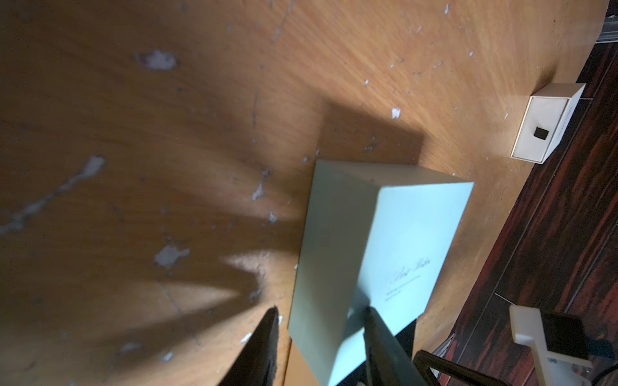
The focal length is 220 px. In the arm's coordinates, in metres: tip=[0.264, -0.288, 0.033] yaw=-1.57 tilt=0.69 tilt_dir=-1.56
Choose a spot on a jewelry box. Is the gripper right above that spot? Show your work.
Jewelry box: pixel (411, 234)
Where the gripper would land: (313, 316)
Error right in the image: about 0.040 m
Error up in the image: about 0.032 m
Image right, in the arm's axes = (cos(yaw), sin(yaw)) = (cos(-1.57), sin(-1.57)) = (0.001, -1.000)
Image up, in the arm's axes = (-sin(yaw), cos(yaw)) = (1.000, 0.001)
Move = error right * image right + error up * image up = 0.040 * (0.001, -1.000) + 0.032 * (1.000, 0.001) = (0.032, -0.040) m
Goal = tip + move = (0.264, -0.288) + (0.032, -0.040) = (0.296, -0.328) m
Distance to move = sqrt(0.032^2 + (-0.040)^2) = 0.051 m
Lined up (within 0.02 m)? 0.051 >= 0.02, so no
